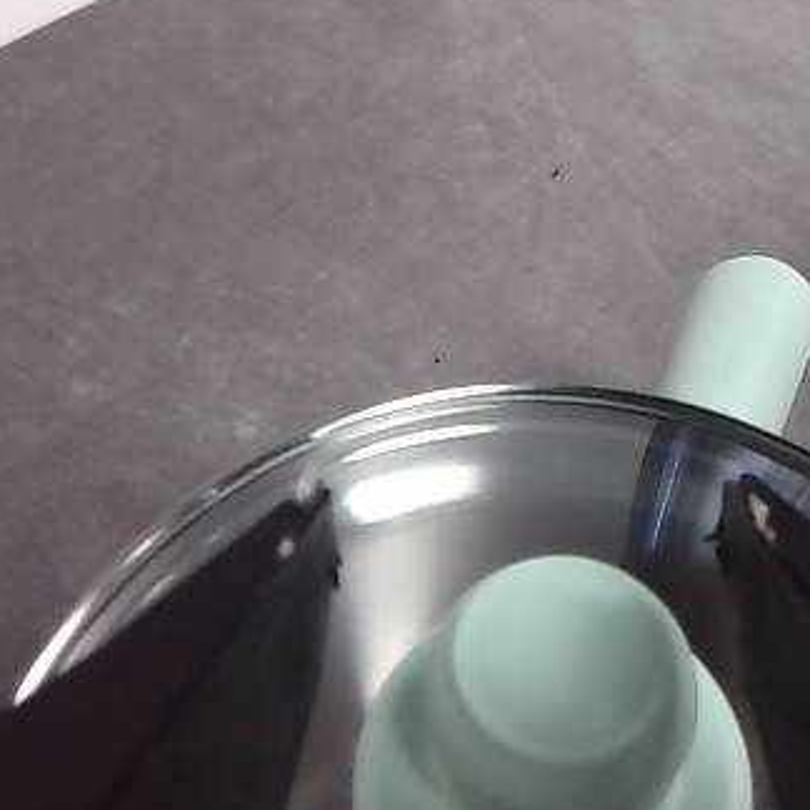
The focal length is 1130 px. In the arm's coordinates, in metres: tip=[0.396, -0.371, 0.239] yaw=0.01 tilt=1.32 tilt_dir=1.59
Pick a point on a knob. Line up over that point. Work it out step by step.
Knob: pixel (548, 706)
Where the gripper would land: (545, 616)
Gap right in the image ≈ 0.000 m
Gap up in the image ≈ -0.010 m
Image right, in the arm's axes = (cos(yaw), sin(yaw)) = (cos(0.01), sin(0.01)) = (1.000, 0.010)
Image up, in the arm's axes = (-sin(yaw), cos(yaw)) = (-0.010, 1.000)
Move = gap right × image right + gap up × image up = 0.000 × (1.000, 0.010) + (-0.010) × (-0.010, 1.000) = (0.000, -0.010) m
Goal = tip + move = (0.396, -0.371) + (0.000, -0.010) = (0.396, -0.381) m
Distance to move = √(0.000² + (-0.010)²) = 0.010 m
Lined up before the move (within 0.02 m)? 0.010 < 0.02, so yes
